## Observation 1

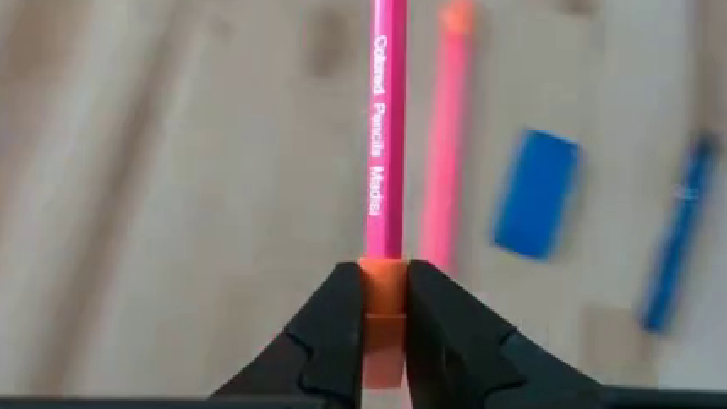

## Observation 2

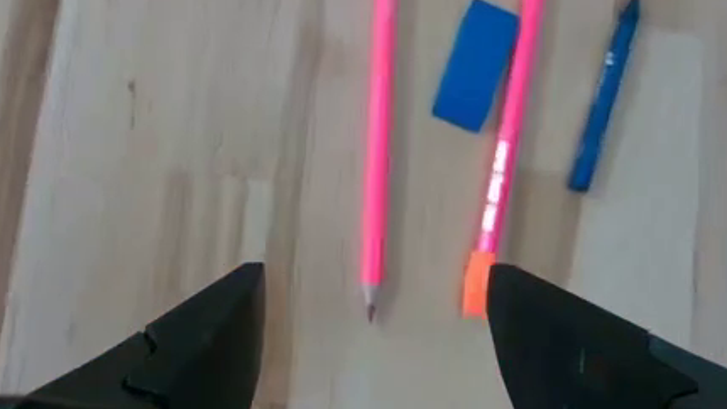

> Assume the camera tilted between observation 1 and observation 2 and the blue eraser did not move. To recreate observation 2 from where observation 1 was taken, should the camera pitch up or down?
down
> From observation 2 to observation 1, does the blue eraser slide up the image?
no
